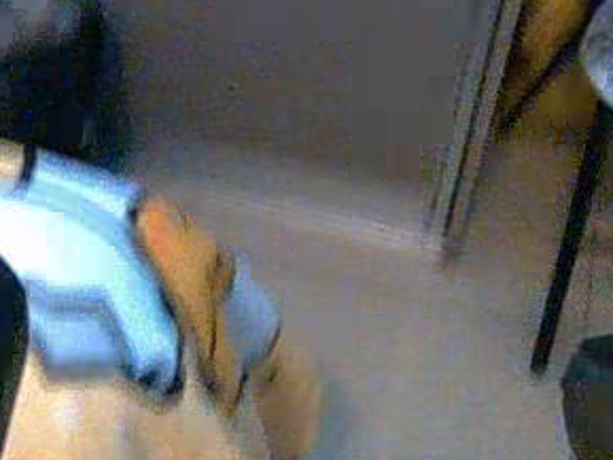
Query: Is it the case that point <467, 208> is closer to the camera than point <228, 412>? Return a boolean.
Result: false
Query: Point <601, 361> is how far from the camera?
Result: The camera is 3.9in from point <601, 361>.
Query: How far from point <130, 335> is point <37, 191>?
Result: They're about 3.0in apart.
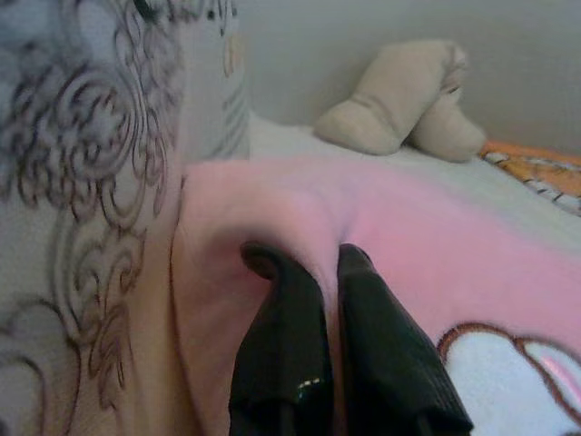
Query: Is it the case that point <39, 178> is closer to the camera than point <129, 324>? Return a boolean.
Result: true
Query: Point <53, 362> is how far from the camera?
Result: The camera is 4.1in from point <53, 362>.
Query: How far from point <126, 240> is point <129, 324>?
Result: They're about 1.2in apart.
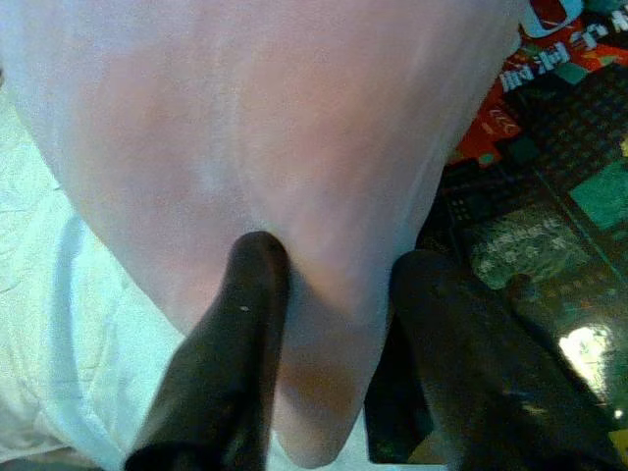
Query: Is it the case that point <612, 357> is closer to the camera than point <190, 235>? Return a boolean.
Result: true
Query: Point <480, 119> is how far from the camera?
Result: The camera is 4.5in from point <480, 119>.
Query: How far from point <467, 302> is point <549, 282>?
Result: They're about 1.8in apart.
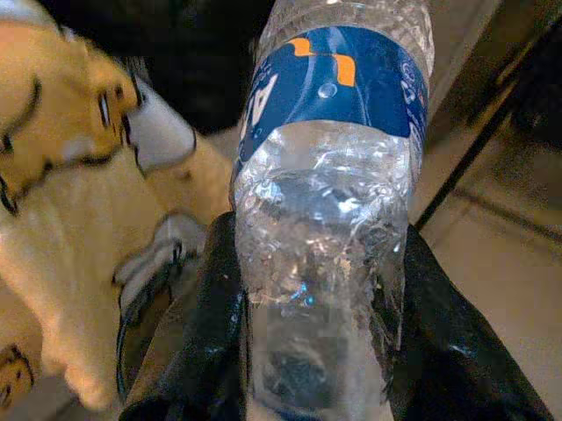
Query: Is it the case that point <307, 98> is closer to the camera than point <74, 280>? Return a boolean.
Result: true
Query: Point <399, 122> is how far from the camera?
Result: The camera is 2.8in from point <399, 122>.
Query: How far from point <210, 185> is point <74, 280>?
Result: They're about 7.1in apart.
